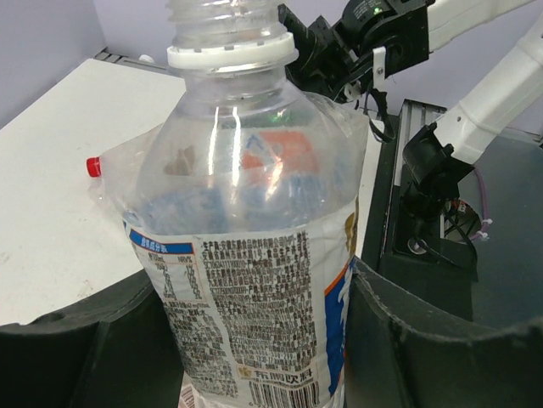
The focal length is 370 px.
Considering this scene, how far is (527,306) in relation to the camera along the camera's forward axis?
0.51 meters

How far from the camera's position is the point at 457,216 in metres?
0.60

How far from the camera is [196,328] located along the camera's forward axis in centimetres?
9.4

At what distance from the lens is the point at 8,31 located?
67.1 centimetres

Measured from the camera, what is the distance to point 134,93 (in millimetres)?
790

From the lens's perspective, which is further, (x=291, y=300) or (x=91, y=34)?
(x=91, y=34)

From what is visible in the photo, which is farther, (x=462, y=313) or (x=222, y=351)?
(x=462, y=313)

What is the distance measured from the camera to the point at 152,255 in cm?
8.3

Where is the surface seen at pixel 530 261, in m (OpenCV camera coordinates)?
(0.401, 0.089, 0.554)

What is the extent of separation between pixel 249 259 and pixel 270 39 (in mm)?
47

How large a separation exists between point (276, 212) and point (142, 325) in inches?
1.68

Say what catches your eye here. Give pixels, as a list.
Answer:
- upright clear bottle (243,212)

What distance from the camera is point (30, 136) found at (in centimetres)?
68.9

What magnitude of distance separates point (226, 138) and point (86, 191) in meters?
0.61

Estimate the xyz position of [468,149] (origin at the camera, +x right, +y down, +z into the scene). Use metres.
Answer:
(0.255, -0.071, 0.468)

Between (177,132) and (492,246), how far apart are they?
61.7cm

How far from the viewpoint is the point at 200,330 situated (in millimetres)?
94

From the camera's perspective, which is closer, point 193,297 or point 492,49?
point 193,297
